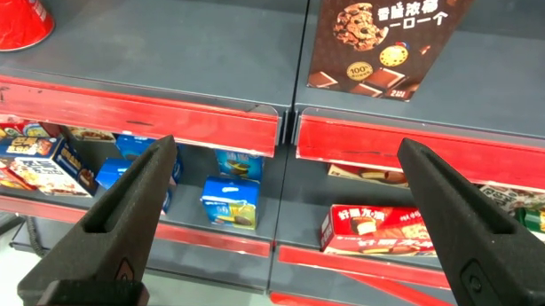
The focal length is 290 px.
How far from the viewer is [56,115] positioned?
270 millimetres

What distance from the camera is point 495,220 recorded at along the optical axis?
8.3 centimetres

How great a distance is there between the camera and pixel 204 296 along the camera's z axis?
0.908 meters

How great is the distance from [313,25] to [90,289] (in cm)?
30.7

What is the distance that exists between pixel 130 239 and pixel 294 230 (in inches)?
21.54

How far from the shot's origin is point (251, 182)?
0.522m

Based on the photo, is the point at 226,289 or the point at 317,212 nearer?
the point at 317,212

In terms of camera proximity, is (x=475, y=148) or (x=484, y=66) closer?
(x=475, y=148)

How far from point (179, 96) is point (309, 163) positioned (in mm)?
470

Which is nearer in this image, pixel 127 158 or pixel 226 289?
pixel 127 158

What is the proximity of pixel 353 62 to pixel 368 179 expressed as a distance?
0.478 meters

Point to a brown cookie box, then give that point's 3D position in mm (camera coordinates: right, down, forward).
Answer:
[386,44], at (81, -77, 207)

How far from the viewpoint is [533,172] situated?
0.243m

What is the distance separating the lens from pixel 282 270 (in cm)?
85.0

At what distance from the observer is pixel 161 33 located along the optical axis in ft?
0.969

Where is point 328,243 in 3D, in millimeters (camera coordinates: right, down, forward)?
(104, 168, 537)

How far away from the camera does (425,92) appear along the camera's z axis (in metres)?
0.259

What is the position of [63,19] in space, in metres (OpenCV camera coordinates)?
(-0.221, -0.141, 0.302)
